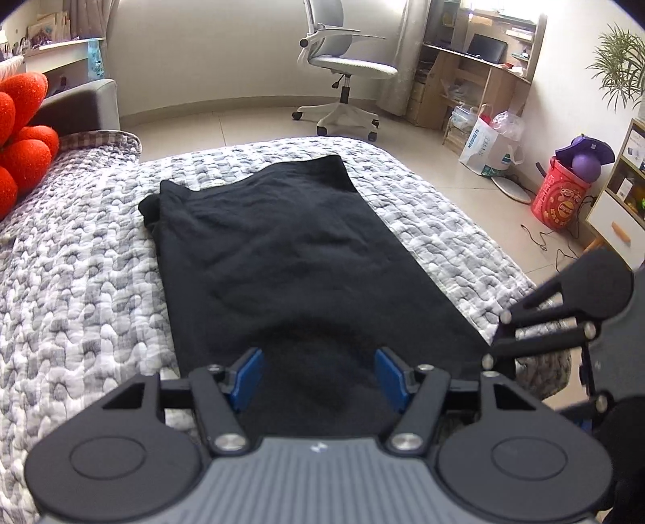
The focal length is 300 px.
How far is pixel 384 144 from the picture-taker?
5.685ft

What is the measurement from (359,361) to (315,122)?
6.399 feet

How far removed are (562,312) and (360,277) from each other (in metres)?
0.17

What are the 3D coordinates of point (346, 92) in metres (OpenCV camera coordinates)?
(0.159, -1.098, 1.721)

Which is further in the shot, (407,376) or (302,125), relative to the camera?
(302,125)

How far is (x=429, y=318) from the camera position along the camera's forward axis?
0.24 meters

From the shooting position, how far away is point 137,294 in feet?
0.75

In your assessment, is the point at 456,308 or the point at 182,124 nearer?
the point at 456,308

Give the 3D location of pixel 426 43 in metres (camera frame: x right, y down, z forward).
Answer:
(0.813, -1.744, 1.816)

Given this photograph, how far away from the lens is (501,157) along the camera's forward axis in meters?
1.53

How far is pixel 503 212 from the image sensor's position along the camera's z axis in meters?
1.35

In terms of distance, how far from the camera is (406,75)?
1.97 metres

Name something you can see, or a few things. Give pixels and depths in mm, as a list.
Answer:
- black garment [290,258]: 256 mm
- grey-and-white quilted bed [80,282]: 222 mm
- desk [476,72]: 1744 mm
- white bag [488,145]: 1500 mm
- office chair [343,68]: 1466 mm
- red bucket [561,197]: 1211 mm

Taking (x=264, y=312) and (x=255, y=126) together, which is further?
(x=255, y=126)

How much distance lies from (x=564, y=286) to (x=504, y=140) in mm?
1775

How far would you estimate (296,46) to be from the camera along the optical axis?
1.83 metres

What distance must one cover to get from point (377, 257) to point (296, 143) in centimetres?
31.4

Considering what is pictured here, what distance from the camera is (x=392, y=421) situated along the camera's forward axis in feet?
0.58
